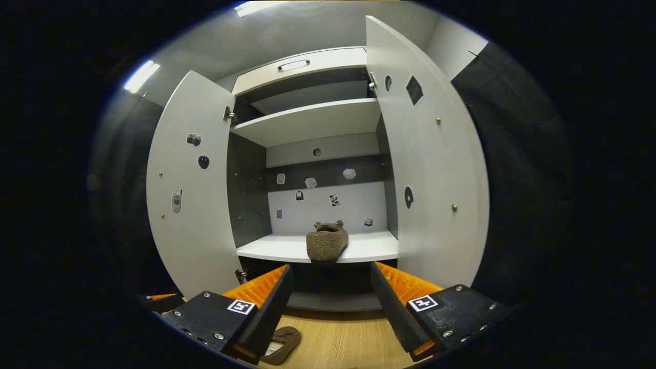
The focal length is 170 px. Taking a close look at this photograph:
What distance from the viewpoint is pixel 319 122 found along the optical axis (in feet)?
1.682

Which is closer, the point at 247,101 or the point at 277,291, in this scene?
the point at 277,291

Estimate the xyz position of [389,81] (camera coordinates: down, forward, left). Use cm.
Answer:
(-22.1, 22.3, -11.1)

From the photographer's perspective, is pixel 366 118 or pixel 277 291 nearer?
pixel 277 291

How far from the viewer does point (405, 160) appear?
25.6cm

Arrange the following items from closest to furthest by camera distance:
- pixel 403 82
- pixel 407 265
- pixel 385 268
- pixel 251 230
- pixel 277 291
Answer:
pixel 277 291, pixel 385 268, pixel 403 82, pixel 407 265, pixel 251 230

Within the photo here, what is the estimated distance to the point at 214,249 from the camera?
1.100 feet

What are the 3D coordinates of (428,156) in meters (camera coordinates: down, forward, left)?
(-0.044, 0.166, -0.118)

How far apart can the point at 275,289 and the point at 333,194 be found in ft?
1.891

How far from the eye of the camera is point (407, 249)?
0.264 metres

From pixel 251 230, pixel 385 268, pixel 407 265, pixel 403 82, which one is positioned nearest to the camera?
pixel 385 268

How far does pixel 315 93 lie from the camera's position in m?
0.524

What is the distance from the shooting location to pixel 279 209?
0.703m

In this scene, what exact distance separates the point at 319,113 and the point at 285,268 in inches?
18.17

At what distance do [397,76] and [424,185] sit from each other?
194mm

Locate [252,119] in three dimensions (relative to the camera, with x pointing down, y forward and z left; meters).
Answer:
(-0.321, 0.560, 0.313)

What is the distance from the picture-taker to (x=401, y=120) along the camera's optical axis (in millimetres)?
229

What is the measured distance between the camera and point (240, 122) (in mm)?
487

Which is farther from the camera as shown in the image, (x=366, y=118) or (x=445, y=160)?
(x=366, y=118)

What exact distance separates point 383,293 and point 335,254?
24.2 cm

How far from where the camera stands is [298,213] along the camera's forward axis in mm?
687

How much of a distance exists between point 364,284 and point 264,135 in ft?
2.358

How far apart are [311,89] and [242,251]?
0.673m
